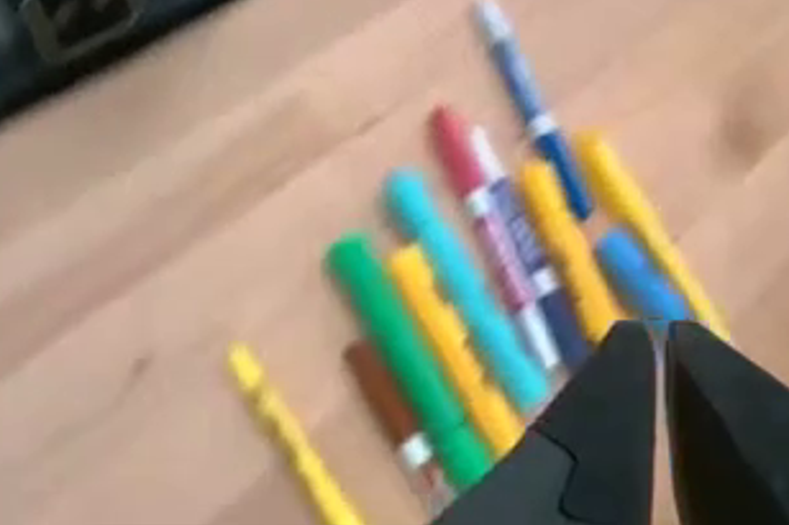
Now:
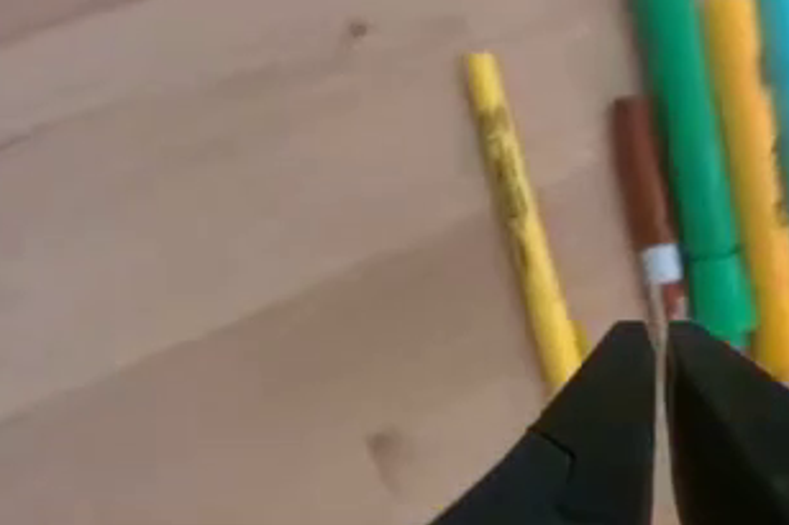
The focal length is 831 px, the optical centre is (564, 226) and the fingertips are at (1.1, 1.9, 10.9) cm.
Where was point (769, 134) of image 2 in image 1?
[460, 333]
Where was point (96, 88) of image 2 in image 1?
out of view
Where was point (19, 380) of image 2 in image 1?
out of view
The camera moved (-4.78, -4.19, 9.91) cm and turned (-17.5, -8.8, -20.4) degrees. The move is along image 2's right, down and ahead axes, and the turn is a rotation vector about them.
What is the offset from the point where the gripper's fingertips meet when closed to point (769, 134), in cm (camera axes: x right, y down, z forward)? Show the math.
In image 1: (460, 333)
Lens distortion: small
Corrected for the turn = (460, 333) rotated by (17.5, 8.8, 20.4) degrees = (600, 61)
Parallax in x = 600 - 769 = -169 px
Pixels from centre = 600 - 564 = 36 px
Depth = (focal length * move right - pixels from centre * move ahead) / parallax = (831 * (-4.78) - 36 * 9.91) / (-169) = (-3972.18 - 356.76) / (-169) = -4328.94 / (-169) = 25.6 cm
Right of the camera = (x - centre x) * depth / focal length = (769 - 564) * 25.6 / 831 = 6.3 cm
Down from the camera = (y - centre y) * depth / focal length = (134 - 226) * 25.6 / 831 = -2.8 cm
Offset = (right, down, depth) - fingertips = (6.3, -2.8, 25.6) - (1.1, 1.9, 10.9) = (5.2, -4.7, 14.7) cm
If I closed now, would that point be between the fingertips? no
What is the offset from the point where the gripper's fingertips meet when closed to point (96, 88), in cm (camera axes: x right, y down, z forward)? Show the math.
In image 1: out of view, so can't triangulate
Estimated depth: about 22.4 cm
Right of the camera = (x - centre x) * depth / focal length = (96 - 564) * 22.4 / 831 = -12.6 cm
Down from the camera = (y - centre y) * depth / focal length = (88 - 226) * 22.4 / 831 = -3.7 cm
Offset = (right, down, depth) - fingertips = (-12.6, -3.7, 22.4) - (1.1, 1.9, 10.9) = (-13.7, -5.6, 11.5) cm
If I closed now, would that point be between the fingertips? no
